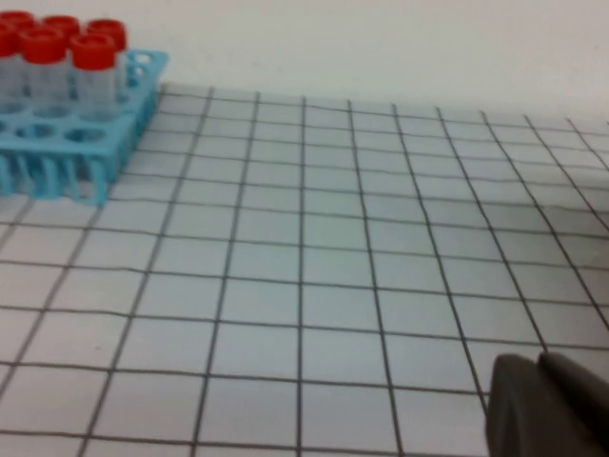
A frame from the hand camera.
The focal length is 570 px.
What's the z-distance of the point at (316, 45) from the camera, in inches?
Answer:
About 23.0 in from the camera.
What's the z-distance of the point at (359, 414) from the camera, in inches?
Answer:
About 11.5 in from the camera.
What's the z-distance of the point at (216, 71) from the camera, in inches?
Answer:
About 23.5 in from the camera.
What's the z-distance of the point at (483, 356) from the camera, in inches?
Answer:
About 13.2 in from the camera.
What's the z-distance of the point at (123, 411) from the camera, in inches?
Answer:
About 10.8 in from the camera.
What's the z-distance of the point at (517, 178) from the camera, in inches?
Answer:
About 20.4 in from the camera.
